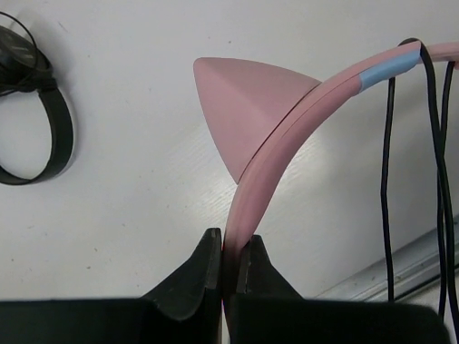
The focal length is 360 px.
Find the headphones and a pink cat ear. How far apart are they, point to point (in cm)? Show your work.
Headphones: pixel (1, 63), depth ≈ 33.4 cm
Pink cat ear: pixel (247, 96), depth ≈ 12.5 cm
Gap in the image plane ≈ 25.2 cm
Depth gap = 33.4 - 12.5 = 20.9 cm
Total distance = √(gap in the image plane² + depth gap²) = √(25.2² + 20.9²) = 32.7 cm
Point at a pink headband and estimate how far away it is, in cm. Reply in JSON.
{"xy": [263, 109], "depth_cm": 12.3}
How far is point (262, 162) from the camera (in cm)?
12.2
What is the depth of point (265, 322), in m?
0.038
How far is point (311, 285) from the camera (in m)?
0.340
